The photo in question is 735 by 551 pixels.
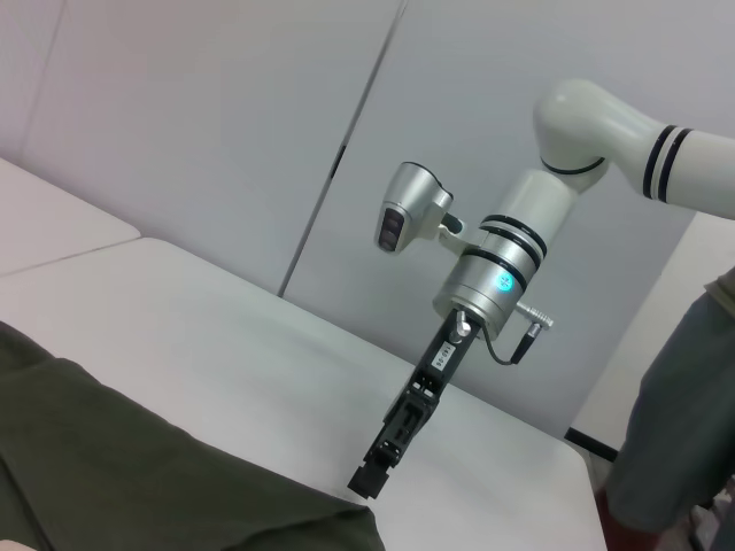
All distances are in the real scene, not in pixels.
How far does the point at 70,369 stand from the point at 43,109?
48.2 centimetres

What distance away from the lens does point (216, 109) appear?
0.822 metres

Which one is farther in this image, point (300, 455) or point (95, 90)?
point (95, 90)

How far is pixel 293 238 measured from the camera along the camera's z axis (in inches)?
33.04

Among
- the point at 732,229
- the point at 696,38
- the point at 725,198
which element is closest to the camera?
the point at 725,198

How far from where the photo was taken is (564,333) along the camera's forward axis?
2.626 feet

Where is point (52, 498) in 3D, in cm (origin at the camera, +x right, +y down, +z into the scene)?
(-17.2, 12.3, 39.6)

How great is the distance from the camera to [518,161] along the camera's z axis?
0.770 m

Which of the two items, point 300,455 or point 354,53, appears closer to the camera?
point 300,455

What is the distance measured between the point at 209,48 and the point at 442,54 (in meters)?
0.266

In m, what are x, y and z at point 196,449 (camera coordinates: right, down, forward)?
(-0.112, 0.117, 0.484)

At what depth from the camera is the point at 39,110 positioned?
866mm

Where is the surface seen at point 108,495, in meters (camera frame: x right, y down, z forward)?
(-0.148, 0.127, 0.416)

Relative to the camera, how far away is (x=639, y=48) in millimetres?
722

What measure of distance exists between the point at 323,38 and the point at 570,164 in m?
0.355

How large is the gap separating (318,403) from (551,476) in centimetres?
25.5

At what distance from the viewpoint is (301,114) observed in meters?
0.804

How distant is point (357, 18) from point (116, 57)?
0.957 ft

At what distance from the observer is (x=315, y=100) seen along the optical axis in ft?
2.615

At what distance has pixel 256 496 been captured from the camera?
0.467 meters

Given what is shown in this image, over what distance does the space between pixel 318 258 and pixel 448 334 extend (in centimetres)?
37.7

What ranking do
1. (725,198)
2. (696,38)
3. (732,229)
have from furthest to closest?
1. (732,229)
2. (696,38)
3. (725,198)

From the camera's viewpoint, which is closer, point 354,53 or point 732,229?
point 354,53
